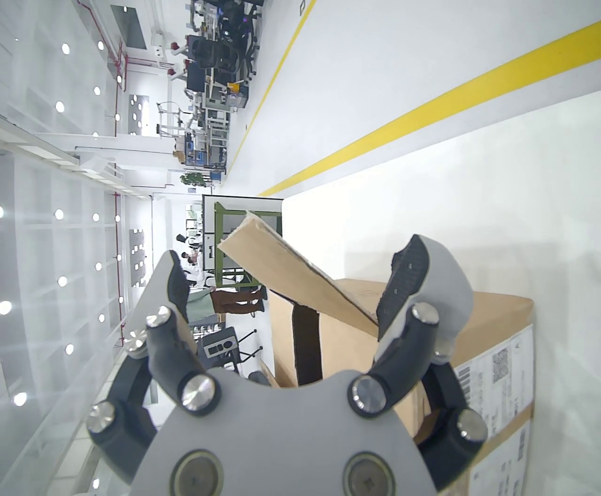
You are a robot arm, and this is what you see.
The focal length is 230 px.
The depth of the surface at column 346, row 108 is 5.2 ft.
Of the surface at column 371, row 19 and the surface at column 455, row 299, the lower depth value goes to the surface at column 455, row 299.
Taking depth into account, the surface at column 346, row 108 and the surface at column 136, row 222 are 23.1 ft apart.
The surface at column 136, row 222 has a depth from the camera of 21.4 ft.
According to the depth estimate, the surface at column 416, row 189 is 0.9 ft from the camera.
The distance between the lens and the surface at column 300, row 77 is 7.4 ft.
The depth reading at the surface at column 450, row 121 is 2.8 ft.
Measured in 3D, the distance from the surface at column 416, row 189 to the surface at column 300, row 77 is 8.5 ft.
